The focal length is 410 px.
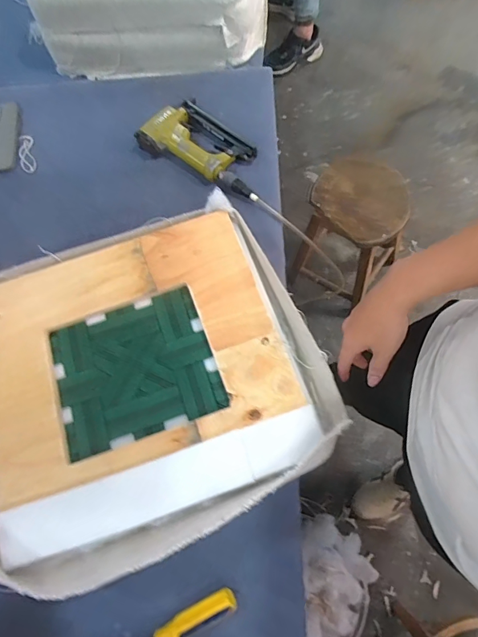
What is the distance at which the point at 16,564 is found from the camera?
1.747 ft

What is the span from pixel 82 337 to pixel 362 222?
2.689ft

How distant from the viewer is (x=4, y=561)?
0.536 m

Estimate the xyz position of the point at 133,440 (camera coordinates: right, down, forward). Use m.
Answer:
(-0.149, 0.174, 0.590)

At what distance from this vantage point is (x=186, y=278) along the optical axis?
0.657 metres

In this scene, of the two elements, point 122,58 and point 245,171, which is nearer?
point 245,171

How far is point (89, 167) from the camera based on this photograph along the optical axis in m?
0.868

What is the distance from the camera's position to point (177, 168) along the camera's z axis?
0.825m

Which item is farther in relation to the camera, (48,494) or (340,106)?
(340,106)

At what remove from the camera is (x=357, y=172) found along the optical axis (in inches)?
47.42

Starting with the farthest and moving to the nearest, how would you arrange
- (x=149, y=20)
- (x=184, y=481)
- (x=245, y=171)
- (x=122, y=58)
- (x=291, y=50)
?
1. (x=291, y=50)
2. (x=122, y=58)
3. (x=149, y=20)
4. (x=245, y=171)
5. (x=184, y=481)

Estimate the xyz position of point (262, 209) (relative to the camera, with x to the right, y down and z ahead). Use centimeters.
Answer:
(4.6, -20.2, 77.4)

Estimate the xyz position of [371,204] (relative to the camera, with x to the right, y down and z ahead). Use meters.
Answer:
(0.378, -0.324, 1.161)

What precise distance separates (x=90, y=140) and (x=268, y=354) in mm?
616

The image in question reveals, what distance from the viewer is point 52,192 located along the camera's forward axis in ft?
2.800

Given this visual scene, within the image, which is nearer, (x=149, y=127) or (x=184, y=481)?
(x=184, y=481)

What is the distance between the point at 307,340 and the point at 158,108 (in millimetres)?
580

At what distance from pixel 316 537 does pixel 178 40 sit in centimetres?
115.6

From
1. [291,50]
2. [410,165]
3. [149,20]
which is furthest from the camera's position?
[291,50]

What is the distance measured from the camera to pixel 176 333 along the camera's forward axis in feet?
2.100

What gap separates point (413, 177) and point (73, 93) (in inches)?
53.78

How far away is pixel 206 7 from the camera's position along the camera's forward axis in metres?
0.828

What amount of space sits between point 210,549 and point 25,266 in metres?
0.525
